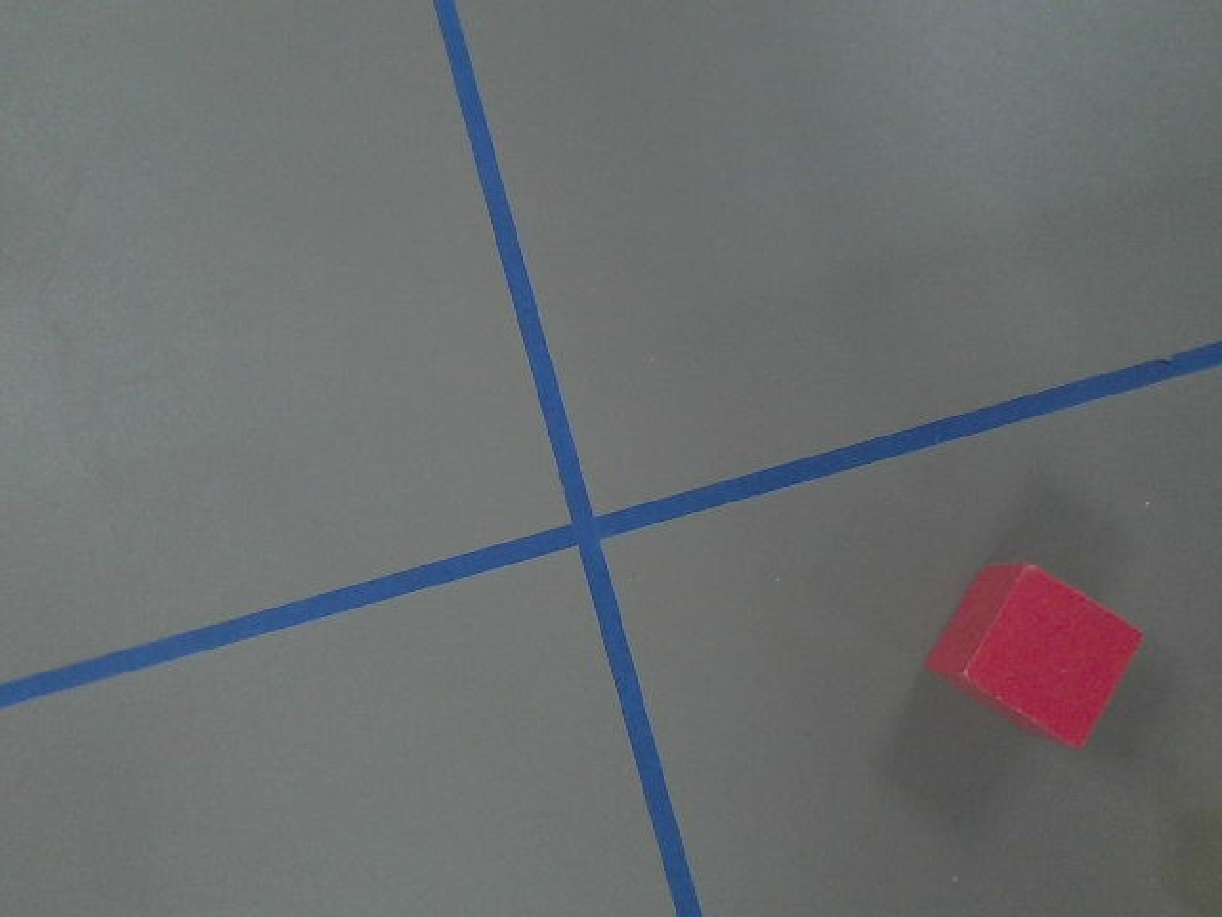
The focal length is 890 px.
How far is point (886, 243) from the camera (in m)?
0.405
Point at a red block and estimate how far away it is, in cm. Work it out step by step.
Position in the image: (1033, 648)
Edge pixels: (1000, 710), (1073, 588)
Apparent span = √((1073 − 1000)² + (710 − 588)²) = 142 px
True span ≈ 5.4 cm
Distance = focal length × true span ÷ apparent span = 890 × 5.4 ÷ 142 = 33.8 cm
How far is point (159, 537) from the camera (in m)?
0.401
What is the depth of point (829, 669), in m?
0.383
